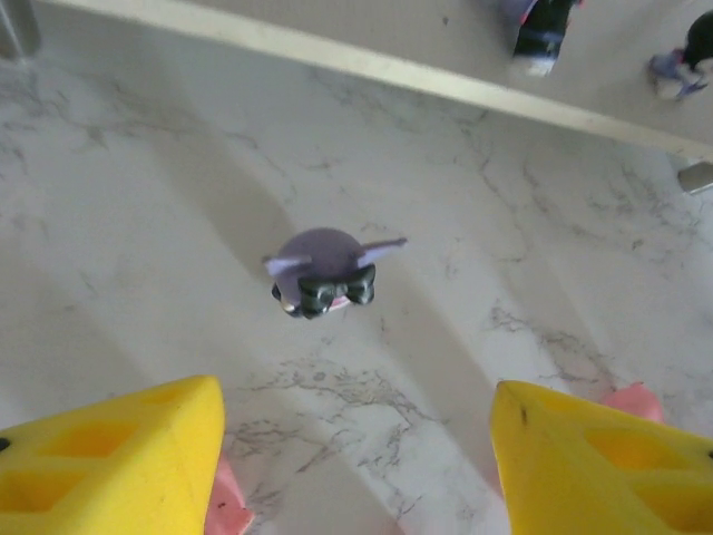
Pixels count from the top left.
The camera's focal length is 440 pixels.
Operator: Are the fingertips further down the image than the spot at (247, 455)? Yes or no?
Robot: no
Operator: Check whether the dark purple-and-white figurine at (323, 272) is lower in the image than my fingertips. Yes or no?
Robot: no
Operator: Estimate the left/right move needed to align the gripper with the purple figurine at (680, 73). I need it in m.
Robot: 0.175 metres to the right
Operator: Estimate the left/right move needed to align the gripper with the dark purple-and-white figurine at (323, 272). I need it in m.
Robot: 0.014 metres to the left
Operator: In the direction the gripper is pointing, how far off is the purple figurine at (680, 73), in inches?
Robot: 7.7 inches
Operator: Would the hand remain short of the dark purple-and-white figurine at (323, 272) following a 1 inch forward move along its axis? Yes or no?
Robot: yes
